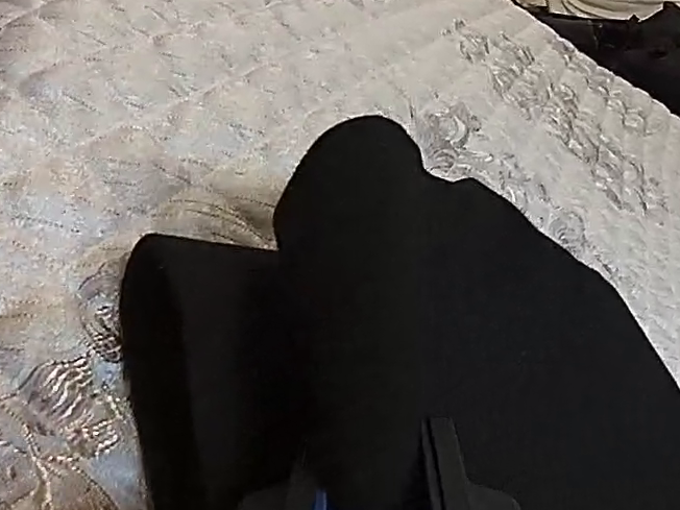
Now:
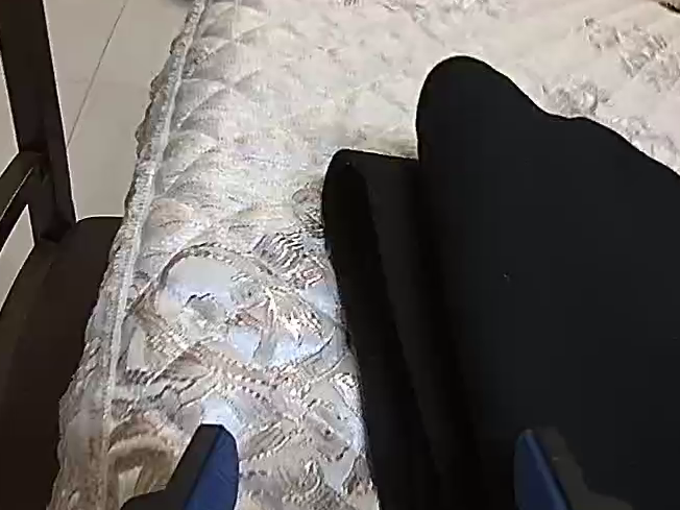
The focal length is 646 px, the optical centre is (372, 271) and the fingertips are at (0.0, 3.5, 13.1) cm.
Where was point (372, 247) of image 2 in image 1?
[184, 413]
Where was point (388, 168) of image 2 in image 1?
[219, 277]
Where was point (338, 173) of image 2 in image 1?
[144, 277]
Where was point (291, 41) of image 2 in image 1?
[108, 19]
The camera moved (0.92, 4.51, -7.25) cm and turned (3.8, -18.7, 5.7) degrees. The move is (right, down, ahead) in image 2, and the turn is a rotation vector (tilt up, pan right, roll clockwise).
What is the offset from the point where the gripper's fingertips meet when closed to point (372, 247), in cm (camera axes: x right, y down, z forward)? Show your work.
In image 1: (184, 413)
Lens distortion: small
With the camera's turn undone = (184, 413) rotated by (-3.8, 18.7, -5.7) degrees = (415, 460)
Shift in y = 460 − 247 = 213 px
Pixels from centre = 460 − 271 = 189 px
Depth = (focal length × move down − pixels from centre × move ahead) ÷ shift = (646 × 4.51 − 189 × (-7.25)) ÷ 213 = (2913.46 − (-1370.25)) ÷ 213 = 4283.71 ÷ 213 = 20.1 cm
Right of the camera = (x − centre x) × depth ÷ focal length = (372 − 372) × 20.1 ÷ 646 = 0.0 cm
Down from the camera = (y − centre y) × depth ÷ focal length = (247 − 271) × 20.1 ÷ 646 = -0.7 cm
Offset = (right, down, depth) − fingertips = (0.0, -0.7, 20.1) − (0.0, 3.5, 13.1) = (0.0, -4.2, 7.0) cm
Between the fingers? no
